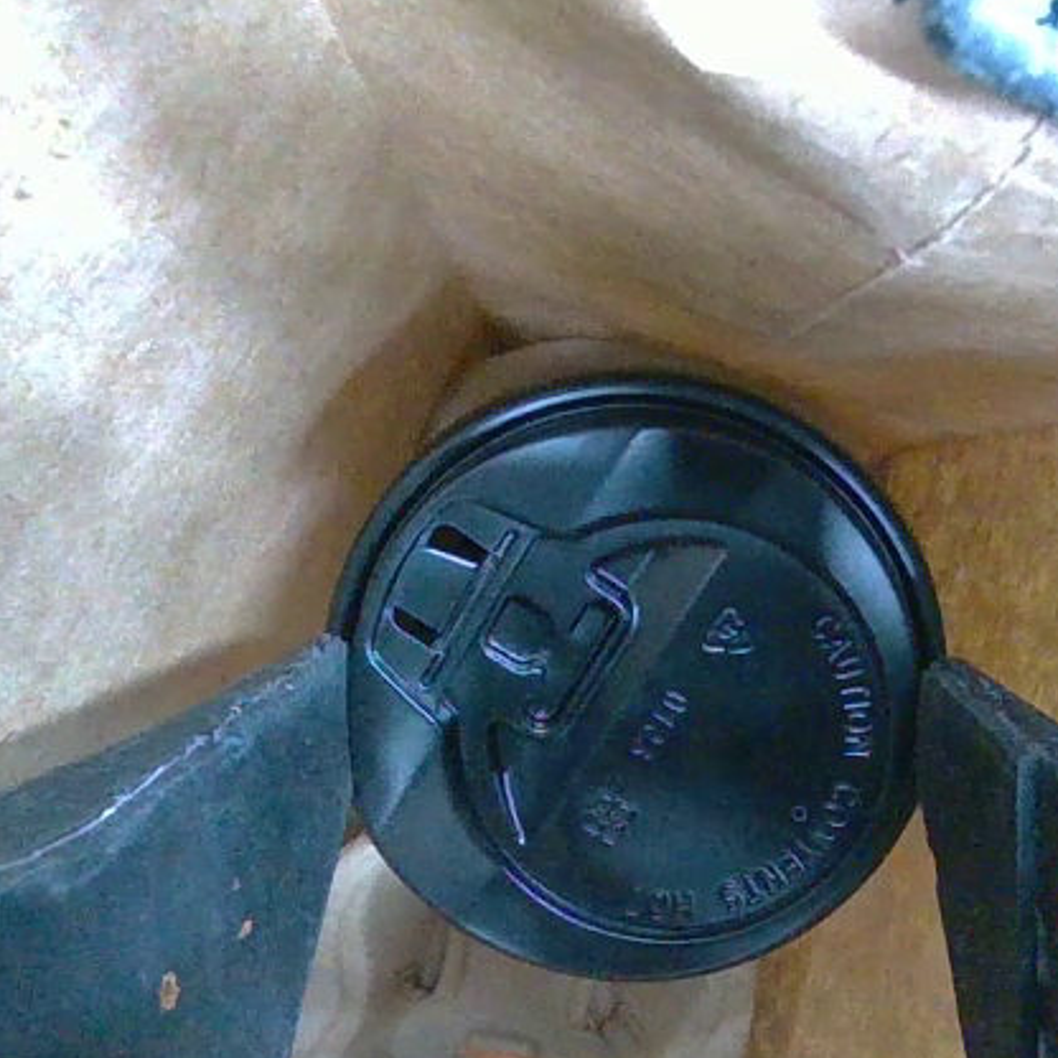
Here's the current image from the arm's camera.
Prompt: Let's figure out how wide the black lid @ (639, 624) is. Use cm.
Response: Around 7.4 centimetres, I'd say.

